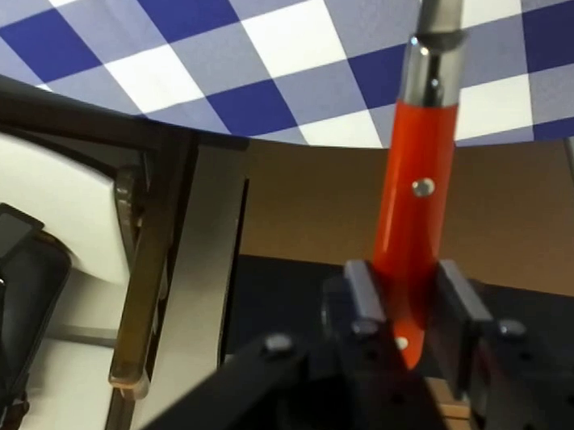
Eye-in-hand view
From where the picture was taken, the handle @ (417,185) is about 14.5 centimetres away.
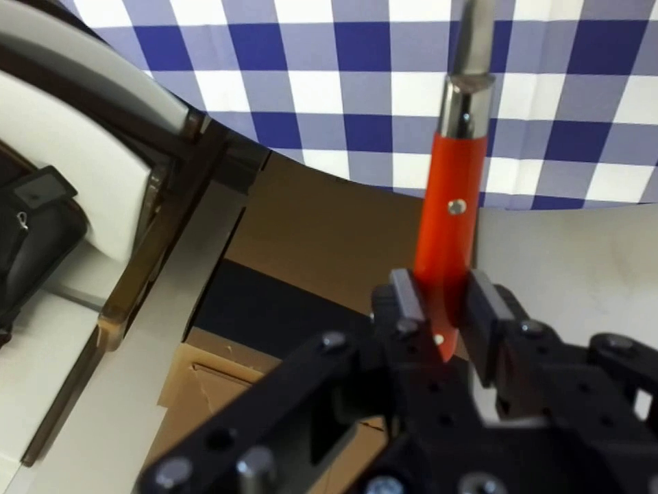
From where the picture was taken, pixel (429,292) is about 15.8 centimetres away.
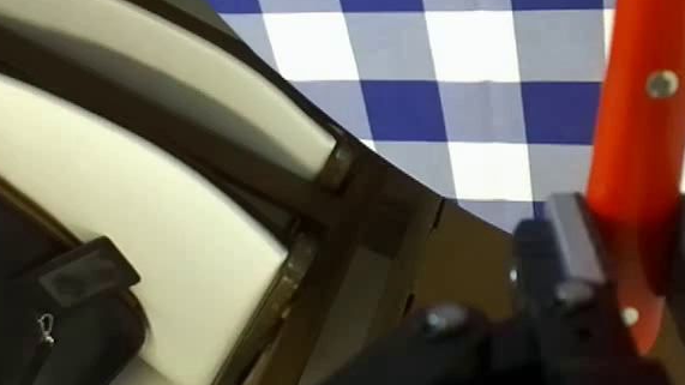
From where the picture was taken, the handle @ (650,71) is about 13.7 centimetres away.
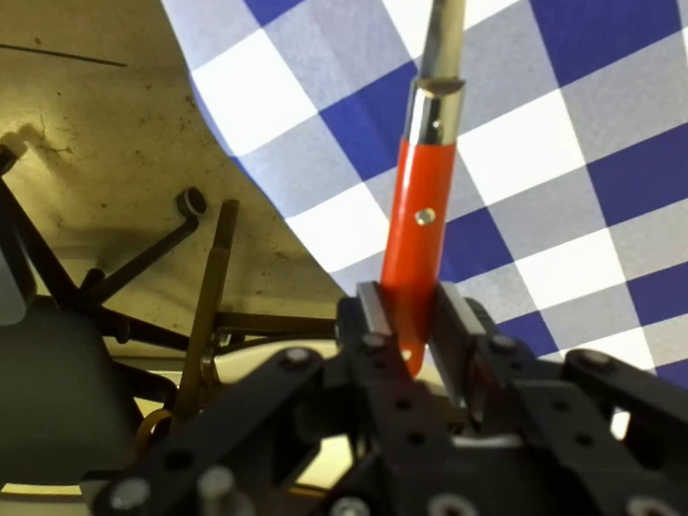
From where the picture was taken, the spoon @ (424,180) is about 14.2 centimetres away.
